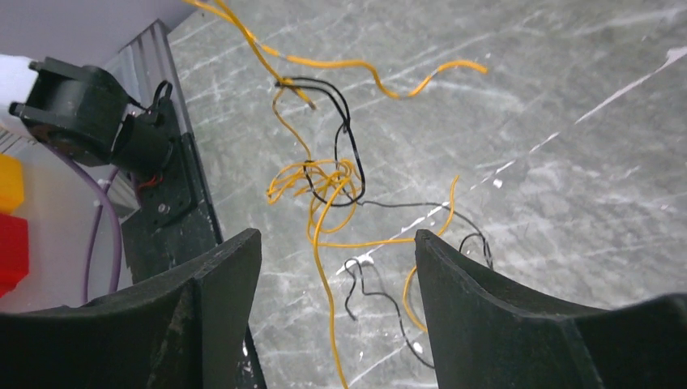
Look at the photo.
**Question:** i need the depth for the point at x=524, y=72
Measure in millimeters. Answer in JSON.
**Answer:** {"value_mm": 307}

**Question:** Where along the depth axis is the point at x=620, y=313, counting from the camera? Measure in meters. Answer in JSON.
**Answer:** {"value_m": 0.039}

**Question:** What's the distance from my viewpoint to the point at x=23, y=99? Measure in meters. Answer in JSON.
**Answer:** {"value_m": 0.312}

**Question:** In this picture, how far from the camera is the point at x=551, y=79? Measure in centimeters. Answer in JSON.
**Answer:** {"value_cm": 29.5}

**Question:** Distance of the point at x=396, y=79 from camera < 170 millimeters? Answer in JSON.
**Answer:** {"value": false}

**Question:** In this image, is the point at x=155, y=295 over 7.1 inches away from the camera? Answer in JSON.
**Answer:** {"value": false}

